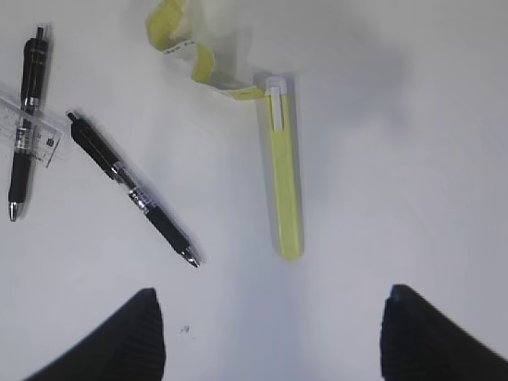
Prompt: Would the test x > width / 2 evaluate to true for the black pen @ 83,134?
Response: no

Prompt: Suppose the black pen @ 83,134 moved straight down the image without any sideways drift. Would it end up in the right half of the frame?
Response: no

